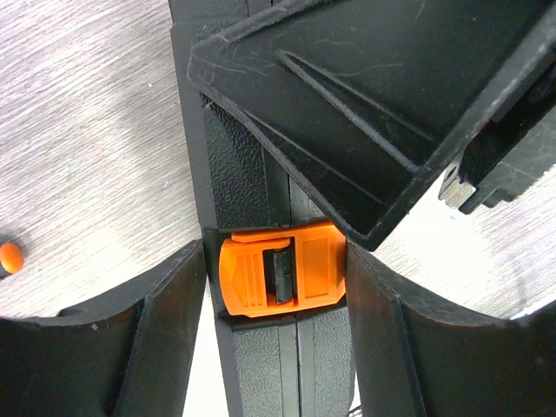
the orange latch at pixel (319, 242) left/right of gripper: right
